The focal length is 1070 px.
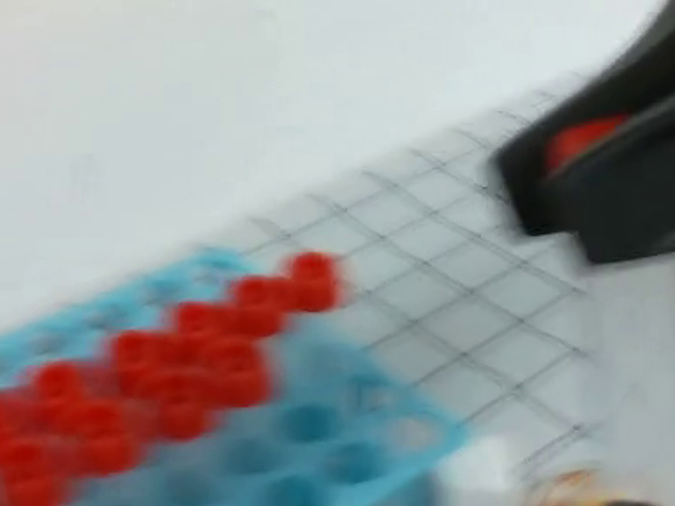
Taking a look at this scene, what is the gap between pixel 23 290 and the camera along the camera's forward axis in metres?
0.630

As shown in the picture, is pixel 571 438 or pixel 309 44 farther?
pixel 309 44

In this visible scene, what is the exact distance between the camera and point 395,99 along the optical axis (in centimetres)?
74.7

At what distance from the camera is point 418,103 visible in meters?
0.764

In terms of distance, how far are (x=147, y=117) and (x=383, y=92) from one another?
18.1 centimetres

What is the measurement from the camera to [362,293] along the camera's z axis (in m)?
0.700

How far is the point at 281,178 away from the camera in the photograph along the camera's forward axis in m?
0.714

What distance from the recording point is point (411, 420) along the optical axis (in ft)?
1.622

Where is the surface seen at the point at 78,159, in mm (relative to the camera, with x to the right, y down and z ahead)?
(-147, -53, 615)

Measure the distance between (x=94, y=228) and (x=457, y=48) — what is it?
0.950 feet

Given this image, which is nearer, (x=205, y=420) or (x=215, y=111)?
(x=205, y=420)

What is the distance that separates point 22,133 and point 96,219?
7.4cm

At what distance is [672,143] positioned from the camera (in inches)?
9.92

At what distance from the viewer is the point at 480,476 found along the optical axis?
490mm

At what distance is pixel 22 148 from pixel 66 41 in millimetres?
63

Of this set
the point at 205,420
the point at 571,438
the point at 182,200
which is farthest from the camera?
the point at 182,200

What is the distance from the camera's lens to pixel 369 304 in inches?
27.15

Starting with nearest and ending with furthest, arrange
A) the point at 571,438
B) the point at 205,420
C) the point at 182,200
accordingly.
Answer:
the point at 205,420 < the point at 571,438 < the point at 182,200

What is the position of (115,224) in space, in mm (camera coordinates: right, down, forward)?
(-134, -17, 649)

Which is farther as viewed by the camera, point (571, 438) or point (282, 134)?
point (282, 134)

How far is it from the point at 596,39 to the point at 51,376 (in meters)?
0.547

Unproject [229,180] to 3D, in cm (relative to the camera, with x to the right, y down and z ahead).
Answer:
(-6.9, -4.6, 68.8)

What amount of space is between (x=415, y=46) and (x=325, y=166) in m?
0.101
